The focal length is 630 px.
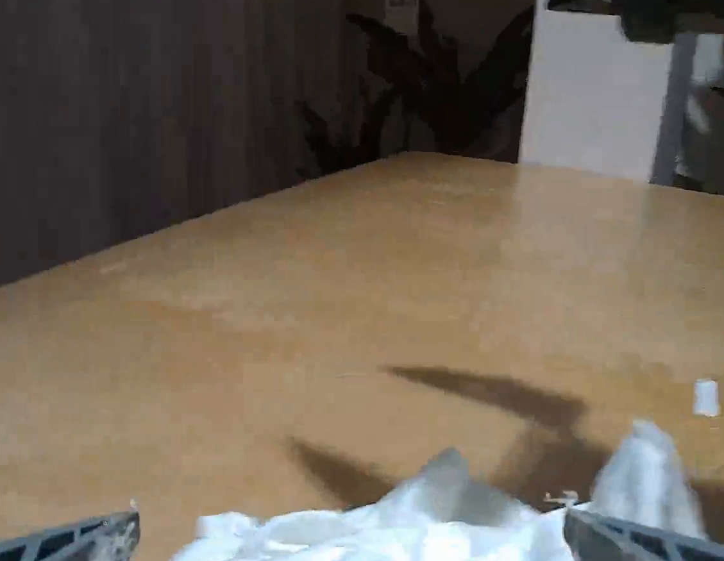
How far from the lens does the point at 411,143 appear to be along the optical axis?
4.990ft

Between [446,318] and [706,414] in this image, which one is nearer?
[706,414]

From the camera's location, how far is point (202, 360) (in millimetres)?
372

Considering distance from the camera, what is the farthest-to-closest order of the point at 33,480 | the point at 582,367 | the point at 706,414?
the point at 582,367 > the point at 706,414 > the point at 33,480

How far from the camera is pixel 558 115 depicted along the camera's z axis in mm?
1027

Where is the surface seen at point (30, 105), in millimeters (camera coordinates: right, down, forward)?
(-543, -294, 1003)

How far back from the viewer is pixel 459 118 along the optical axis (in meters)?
1.43

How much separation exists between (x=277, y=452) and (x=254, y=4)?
1.30 meters

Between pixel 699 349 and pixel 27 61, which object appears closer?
pixel 699 349

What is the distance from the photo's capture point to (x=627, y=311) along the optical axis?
1.549 feet

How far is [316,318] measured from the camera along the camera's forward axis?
434 mm

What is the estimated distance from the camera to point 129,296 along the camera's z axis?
45.8 centimetres

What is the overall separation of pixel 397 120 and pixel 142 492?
132.8 centimetres

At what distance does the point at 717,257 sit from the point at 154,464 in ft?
1.92

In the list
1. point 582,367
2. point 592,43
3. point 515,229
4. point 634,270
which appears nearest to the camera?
point 582,367

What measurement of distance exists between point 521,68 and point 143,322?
1192 mm

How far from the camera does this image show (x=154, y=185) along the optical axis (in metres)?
1.24

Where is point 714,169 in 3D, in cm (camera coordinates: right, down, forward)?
(83.7, -27.4, 144.6)

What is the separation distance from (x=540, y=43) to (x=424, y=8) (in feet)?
1.56

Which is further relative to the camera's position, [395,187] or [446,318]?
[395,187]

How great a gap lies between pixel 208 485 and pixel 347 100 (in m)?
1.61

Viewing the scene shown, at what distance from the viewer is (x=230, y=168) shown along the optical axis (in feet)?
4.62

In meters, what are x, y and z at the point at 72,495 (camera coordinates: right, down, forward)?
(-0.126, 0.091, 0.255)
